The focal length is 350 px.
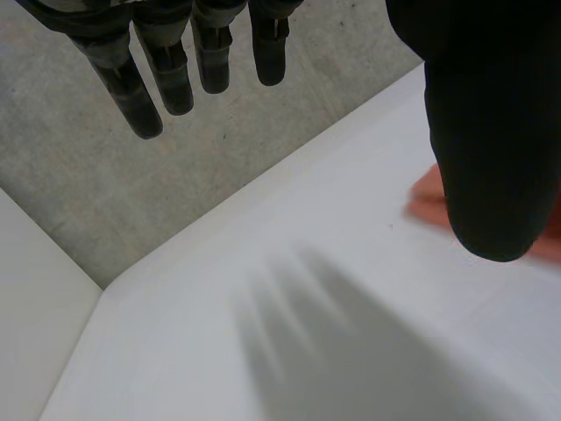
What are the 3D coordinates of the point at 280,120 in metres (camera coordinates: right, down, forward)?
(-0.003, -0.181, 0.670)

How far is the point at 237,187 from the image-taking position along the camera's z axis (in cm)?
67.9

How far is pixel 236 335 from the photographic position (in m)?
0.292

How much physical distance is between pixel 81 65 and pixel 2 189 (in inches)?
9.85

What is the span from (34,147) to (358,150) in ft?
1.760

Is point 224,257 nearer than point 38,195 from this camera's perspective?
Yes

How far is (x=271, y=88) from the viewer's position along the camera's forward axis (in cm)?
65.1

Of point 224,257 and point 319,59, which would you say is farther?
point 319,59

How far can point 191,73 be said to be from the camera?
0.608 metres

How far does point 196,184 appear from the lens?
660 mm

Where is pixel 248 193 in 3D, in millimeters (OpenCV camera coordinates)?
(-59, -36, 623)

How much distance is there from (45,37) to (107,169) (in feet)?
0.734

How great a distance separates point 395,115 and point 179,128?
376 millimetres

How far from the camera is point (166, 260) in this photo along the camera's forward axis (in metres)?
0.562

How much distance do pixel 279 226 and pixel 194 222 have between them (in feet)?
0.974

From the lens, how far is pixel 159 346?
34.0cm

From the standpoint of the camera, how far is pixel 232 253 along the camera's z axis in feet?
1.433

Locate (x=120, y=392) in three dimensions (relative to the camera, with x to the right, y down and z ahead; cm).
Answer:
(-14.6, 16.3, 31.0)

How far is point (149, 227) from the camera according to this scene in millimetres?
657

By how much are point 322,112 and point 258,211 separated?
0.953 feet

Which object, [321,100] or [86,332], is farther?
[321,100]
